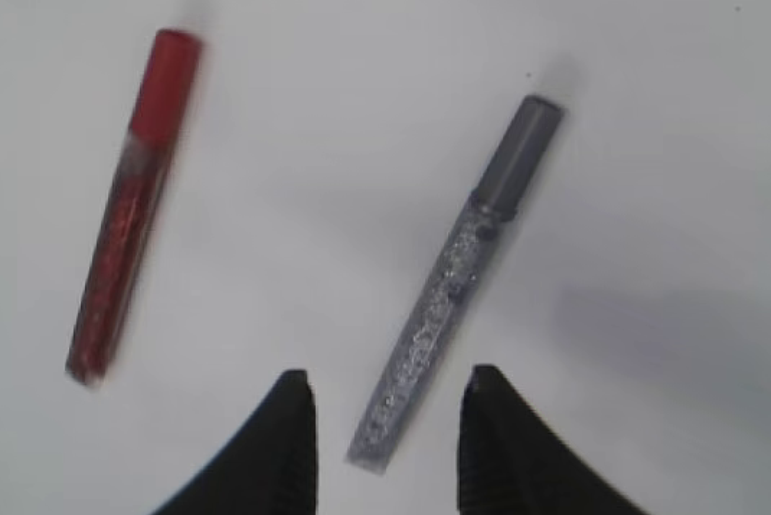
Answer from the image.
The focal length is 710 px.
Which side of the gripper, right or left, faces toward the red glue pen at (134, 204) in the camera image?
Left.
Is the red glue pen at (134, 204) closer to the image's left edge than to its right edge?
Yes.
